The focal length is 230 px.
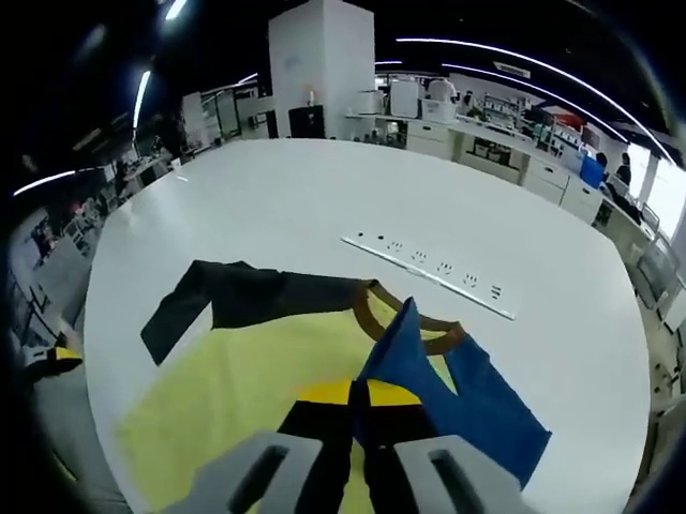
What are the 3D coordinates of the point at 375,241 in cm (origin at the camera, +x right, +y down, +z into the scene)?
(3.5, -5.5, 36.2)

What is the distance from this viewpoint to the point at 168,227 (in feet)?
1.506

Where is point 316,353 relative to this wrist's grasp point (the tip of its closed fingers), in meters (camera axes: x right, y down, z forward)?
(-0.050, 0.027, 0.099)

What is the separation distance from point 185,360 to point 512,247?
55.5 cm

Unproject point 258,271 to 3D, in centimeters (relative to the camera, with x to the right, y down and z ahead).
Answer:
(-12.8, -0.5, 28.5)

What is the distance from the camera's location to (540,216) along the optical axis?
447mm

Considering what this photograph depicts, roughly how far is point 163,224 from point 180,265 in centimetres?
29.8

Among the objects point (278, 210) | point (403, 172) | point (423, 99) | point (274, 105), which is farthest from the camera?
point (274, 105)

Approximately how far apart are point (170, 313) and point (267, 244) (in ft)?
0.668

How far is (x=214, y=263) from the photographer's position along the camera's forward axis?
0.917 feet

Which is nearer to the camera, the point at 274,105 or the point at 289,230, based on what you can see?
the point at 289,230

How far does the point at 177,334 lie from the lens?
239 millimetres

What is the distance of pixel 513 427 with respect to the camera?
147 mm

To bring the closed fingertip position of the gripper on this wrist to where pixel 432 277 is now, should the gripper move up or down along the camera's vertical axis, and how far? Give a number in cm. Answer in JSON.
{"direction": "up", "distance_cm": 5.2}

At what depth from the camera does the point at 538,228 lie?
0.403 meters

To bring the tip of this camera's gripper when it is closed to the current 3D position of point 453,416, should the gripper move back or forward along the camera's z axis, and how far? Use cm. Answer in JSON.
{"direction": "forward", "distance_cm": 3.9}

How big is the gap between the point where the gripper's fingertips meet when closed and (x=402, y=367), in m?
0.023

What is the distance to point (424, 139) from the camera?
5.716 ft

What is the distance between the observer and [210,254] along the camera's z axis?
1.182 ft

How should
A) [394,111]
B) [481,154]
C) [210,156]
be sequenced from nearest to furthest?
[210,156], [394,111], [481,154]

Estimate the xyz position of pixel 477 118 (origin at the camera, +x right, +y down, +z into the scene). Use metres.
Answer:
(2.598, -3.311, 3.374)

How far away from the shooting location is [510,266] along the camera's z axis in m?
0.317

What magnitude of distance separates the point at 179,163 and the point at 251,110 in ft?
15.997

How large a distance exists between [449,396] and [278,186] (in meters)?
0.591

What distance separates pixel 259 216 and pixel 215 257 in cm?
13.6

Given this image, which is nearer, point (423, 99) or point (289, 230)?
point (289, 230)

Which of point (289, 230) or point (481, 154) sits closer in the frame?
point (289, 230)
